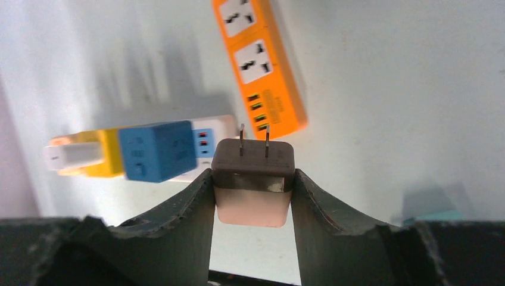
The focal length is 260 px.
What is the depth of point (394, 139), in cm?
23.1
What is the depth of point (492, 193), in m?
0.20
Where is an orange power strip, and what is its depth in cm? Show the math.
Location: (246, 20)
Edge pixels: (234, 72), (286, 55)
Apparent size = sqrt((286 - 234)^2 + (72 - 55)^2) = 55 px
Physical size: about 5.4 cm
Distance from the camera = focal length * physical size / apparent size = 260 * 5.4 / 55 = 25.5 cm
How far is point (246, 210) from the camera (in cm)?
13.9
